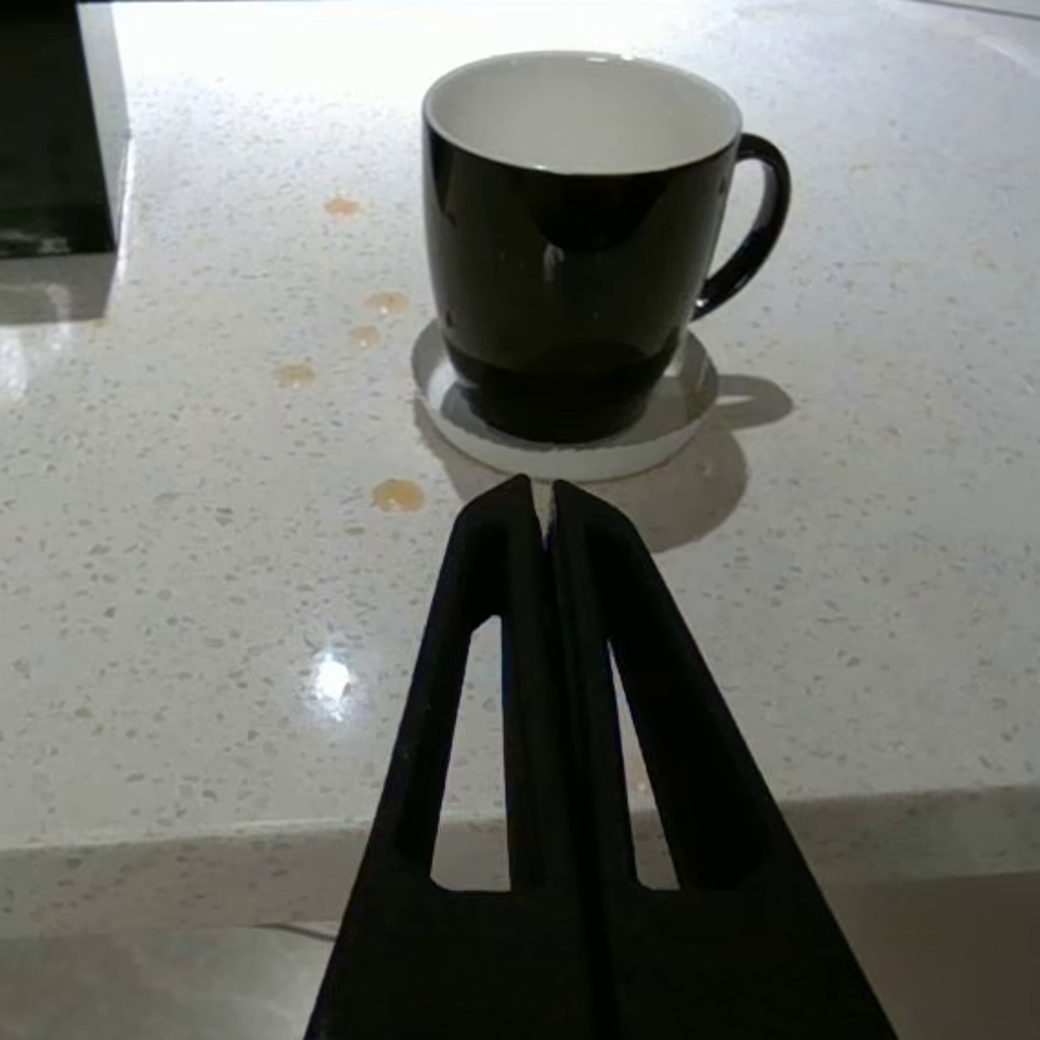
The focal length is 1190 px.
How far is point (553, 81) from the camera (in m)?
0.376
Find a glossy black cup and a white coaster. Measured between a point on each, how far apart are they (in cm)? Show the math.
Glossy black cup: at (588, 146), depth ≈ 37.6 cm
White coaster: at (635, 457), depth ≈ 36.9 cm
Gap in the image plane ≈ 10.1 cm
Depth gap = 37.6 - 36.9 = 0.7 cm
Straight-line distance = √(gap in the image plane² + depth gap²) = √(10.1² + 0.7²) = 10.1 cm
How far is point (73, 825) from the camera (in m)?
0.278
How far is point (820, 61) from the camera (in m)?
0.664
